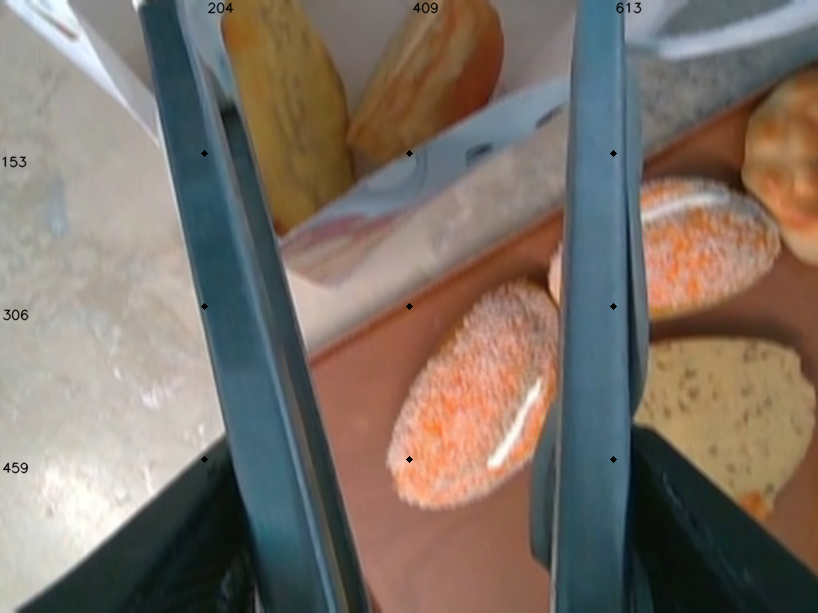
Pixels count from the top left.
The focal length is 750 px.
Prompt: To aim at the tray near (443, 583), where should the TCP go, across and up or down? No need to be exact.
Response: right: 0 cm / down: 25 cm

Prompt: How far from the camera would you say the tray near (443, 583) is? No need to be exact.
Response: 36 cm

